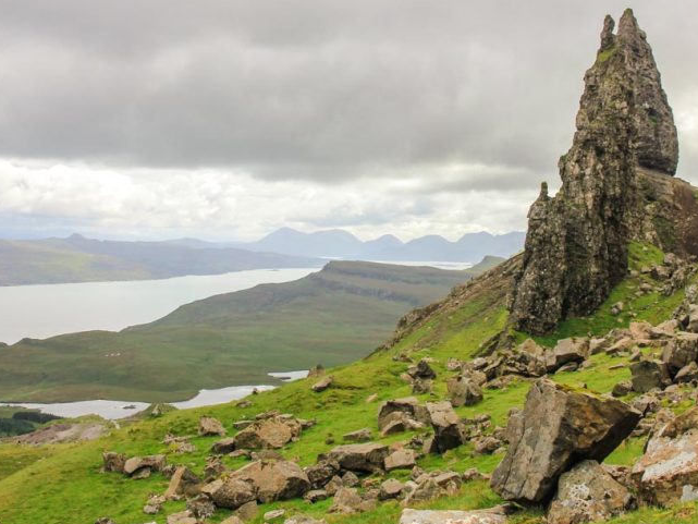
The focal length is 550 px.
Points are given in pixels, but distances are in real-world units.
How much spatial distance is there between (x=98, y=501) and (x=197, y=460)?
858cm

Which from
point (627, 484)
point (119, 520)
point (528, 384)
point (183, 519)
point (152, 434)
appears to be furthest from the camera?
point (152, 434)

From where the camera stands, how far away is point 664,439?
19544 millimetres

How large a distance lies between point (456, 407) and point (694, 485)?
3698cm

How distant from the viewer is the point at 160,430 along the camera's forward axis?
6837 cm

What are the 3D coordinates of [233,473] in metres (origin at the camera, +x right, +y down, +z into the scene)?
(-8.28, 15.70, 42.43)

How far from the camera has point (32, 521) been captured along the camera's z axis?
52.9 metres

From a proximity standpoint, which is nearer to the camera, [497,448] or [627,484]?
[627,484]

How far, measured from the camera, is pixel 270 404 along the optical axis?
238 ft

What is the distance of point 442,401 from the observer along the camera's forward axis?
55.6m

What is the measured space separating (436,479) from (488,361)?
140 feet

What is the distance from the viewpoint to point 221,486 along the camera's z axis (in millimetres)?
39492

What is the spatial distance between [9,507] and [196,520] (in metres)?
30.5

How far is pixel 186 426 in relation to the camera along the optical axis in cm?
6871

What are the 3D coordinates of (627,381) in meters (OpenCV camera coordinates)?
(23.47, 10.14, 43.48)

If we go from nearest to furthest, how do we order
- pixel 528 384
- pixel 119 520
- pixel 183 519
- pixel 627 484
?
1. pixel 627 484
2. pixel 183 519
3. pixel 119 520
4. pixel 528 384

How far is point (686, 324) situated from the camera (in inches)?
2208

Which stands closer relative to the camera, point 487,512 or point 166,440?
point 487,512

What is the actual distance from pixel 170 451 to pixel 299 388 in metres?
21.5

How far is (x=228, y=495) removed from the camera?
38995 mm

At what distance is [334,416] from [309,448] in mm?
12791

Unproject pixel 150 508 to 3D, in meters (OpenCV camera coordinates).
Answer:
(-15.08, 19.22, 45.53)

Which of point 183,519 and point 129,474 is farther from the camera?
point 129,474
